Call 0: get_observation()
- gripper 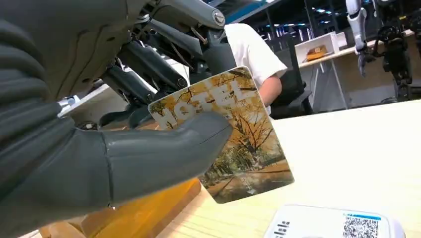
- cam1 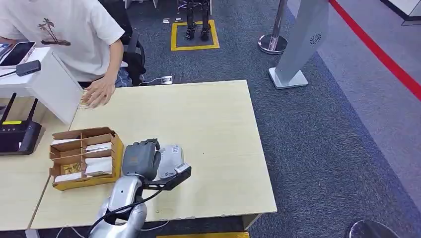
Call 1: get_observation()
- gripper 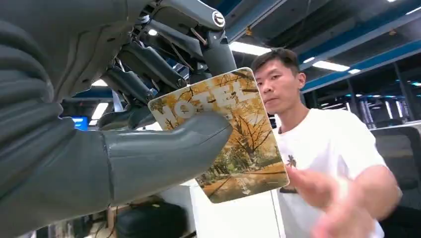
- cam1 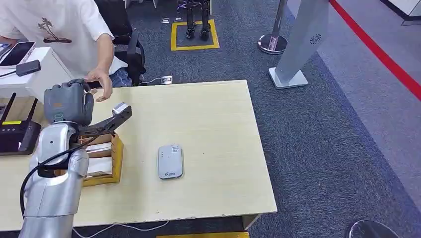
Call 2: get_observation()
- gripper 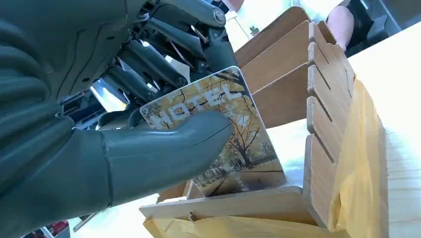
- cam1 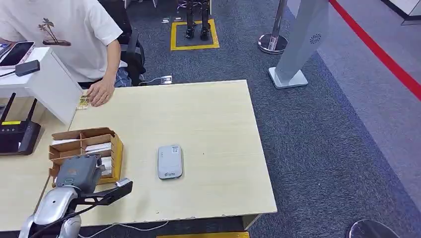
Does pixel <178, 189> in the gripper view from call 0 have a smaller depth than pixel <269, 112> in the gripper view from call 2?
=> Nope
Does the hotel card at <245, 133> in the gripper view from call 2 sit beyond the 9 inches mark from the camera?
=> Nope
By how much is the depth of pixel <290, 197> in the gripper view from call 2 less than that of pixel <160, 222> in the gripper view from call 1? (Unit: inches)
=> 26.8
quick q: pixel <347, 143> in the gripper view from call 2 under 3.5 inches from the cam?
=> Nope
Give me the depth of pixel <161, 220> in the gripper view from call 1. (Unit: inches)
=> 30.5
